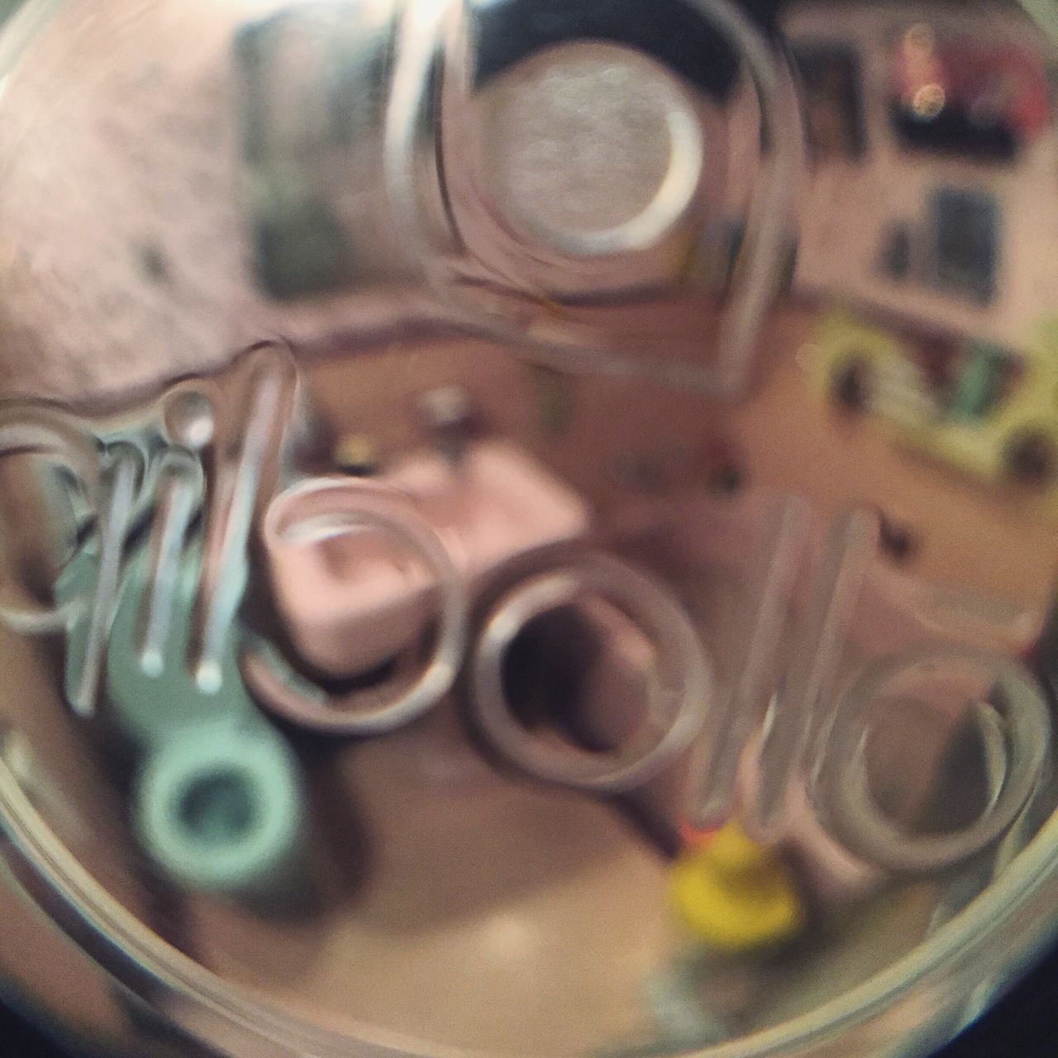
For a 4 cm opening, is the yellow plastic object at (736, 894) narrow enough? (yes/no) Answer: Yes.
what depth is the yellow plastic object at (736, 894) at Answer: Its depth is about 22.4 cm.
